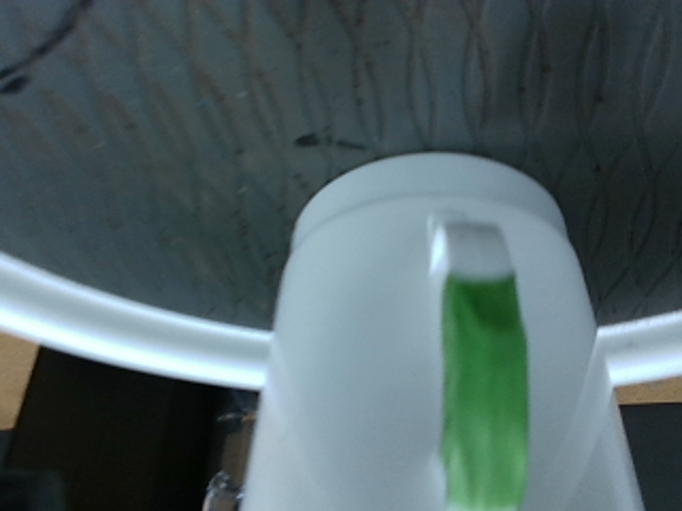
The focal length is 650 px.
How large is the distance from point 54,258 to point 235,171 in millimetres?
59

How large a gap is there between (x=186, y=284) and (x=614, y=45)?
114 mm

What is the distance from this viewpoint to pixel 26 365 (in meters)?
0.64

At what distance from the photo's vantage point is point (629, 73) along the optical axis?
0.12 metres

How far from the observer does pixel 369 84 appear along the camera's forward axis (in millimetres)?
118

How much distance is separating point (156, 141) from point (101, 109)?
0.46 inches

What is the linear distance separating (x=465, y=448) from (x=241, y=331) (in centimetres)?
12.7

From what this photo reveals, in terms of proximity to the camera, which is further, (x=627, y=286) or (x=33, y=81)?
(x=627, y=286)

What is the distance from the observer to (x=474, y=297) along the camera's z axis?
2.80 inches

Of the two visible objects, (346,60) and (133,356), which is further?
(133,356)

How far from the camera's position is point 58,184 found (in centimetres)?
14.2

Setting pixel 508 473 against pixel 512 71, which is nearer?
pixel 508 473

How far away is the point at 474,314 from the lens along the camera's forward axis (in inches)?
2.75

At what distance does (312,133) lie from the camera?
0.419 feet

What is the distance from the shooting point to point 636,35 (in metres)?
0.11

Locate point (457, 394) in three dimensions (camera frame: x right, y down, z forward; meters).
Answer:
(0.011, 0.014, 0.067)

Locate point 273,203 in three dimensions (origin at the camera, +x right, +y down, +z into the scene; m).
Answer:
(-0.017, -0.011, 0.144)
